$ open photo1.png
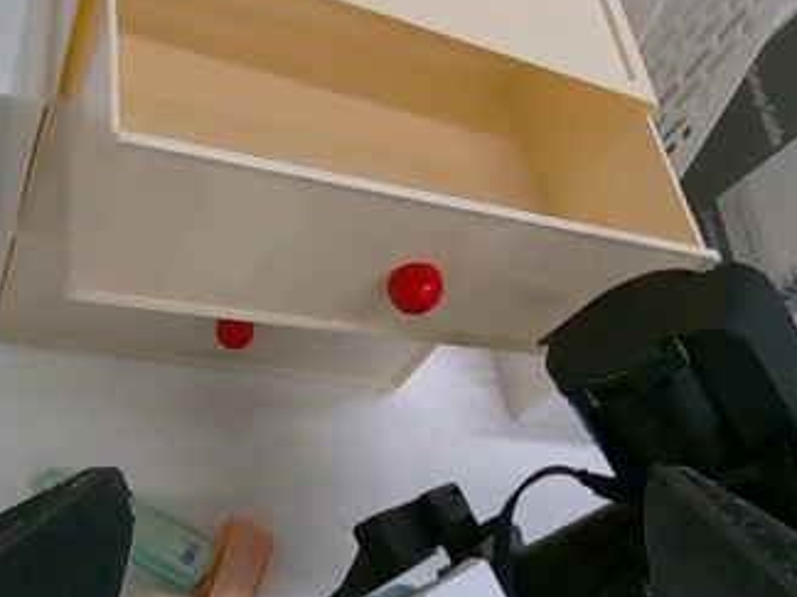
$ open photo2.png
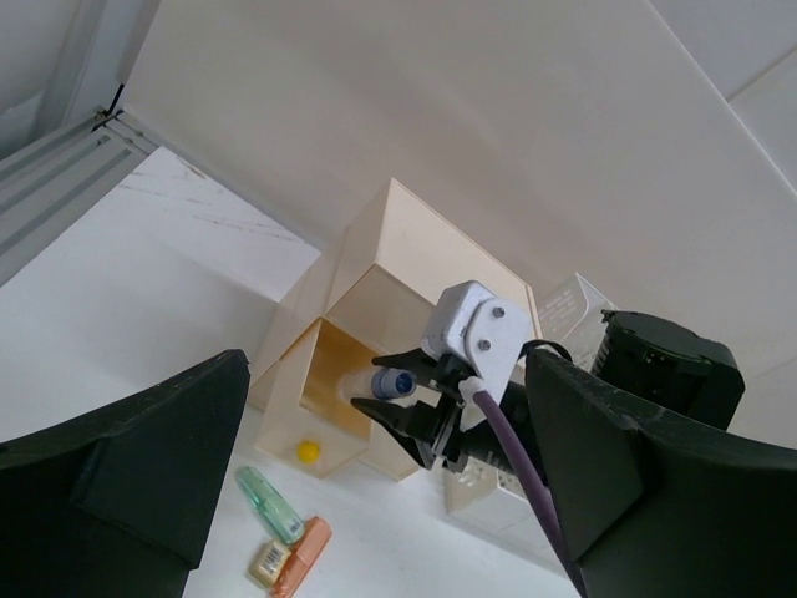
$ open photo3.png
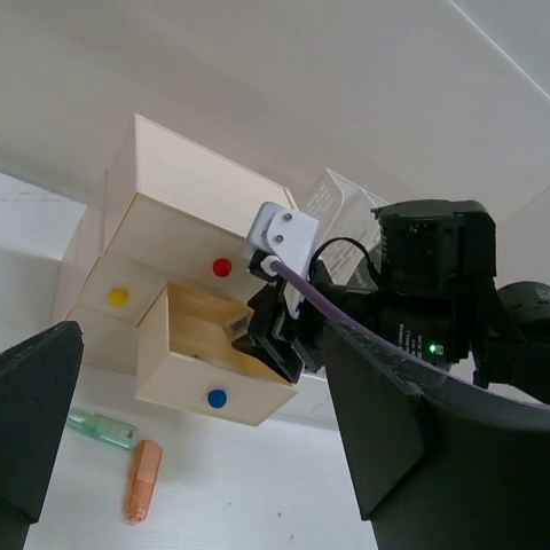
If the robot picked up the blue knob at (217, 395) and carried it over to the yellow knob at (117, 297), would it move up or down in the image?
up
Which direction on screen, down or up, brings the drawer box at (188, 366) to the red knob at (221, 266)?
up
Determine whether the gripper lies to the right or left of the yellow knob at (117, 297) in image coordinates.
right
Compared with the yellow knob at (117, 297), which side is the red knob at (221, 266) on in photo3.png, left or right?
right
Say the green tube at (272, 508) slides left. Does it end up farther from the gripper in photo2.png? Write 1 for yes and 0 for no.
1
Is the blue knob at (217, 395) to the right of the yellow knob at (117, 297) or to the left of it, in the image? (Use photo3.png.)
right
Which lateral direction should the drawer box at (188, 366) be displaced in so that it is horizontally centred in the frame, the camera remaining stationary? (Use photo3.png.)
right
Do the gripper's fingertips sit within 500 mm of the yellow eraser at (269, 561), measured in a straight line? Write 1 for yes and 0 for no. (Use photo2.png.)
1
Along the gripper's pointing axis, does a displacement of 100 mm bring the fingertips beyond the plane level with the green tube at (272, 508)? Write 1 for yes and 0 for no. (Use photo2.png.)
1
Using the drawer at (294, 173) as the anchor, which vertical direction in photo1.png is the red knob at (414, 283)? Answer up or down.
down
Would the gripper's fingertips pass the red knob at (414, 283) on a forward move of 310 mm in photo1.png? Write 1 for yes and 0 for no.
1
